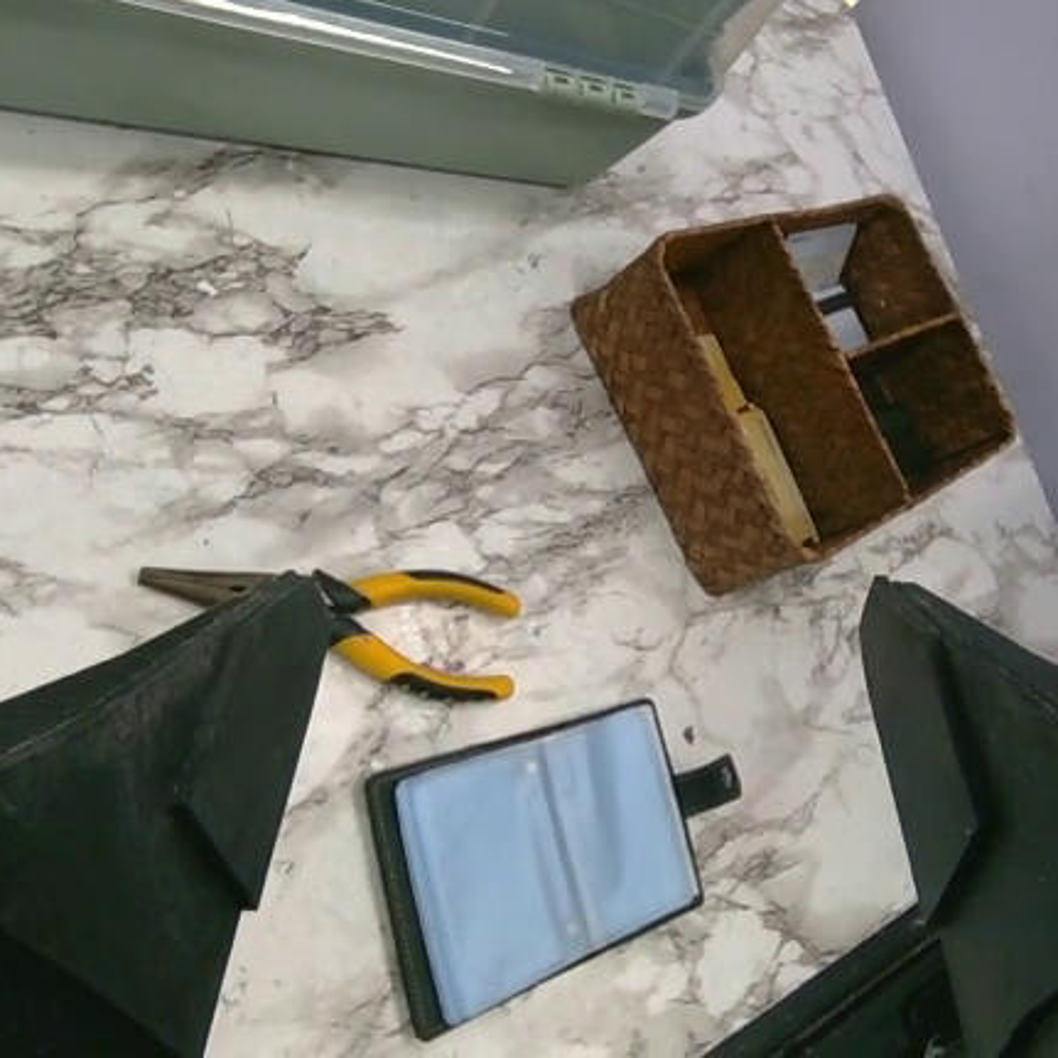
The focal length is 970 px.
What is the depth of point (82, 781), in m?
0.09
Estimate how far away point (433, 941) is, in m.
0.39
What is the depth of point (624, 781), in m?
0.47
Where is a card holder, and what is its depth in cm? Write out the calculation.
Pixel: (531, 850)
Endpoints: (527, 732), (591, 957)
Apparent size = √((591 − 527)² + (957 − 732)²) = 234 px
Actual size ≈ 10.3 cm
Distance = focal length × actual size / apparent size = 970 × 10.3 / 234 = 42.7 cm
